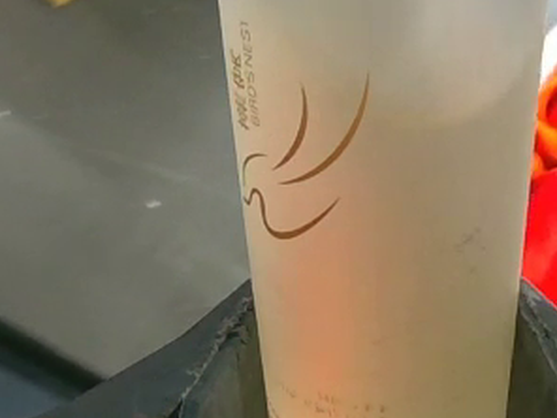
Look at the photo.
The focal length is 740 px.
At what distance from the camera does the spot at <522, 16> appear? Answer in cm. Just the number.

8

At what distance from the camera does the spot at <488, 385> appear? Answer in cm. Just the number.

11

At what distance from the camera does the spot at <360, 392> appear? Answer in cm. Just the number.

10

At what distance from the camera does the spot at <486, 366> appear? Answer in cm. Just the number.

10

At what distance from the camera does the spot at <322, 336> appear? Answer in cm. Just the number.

10

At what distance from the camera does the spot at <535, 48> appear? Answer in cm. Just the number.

8

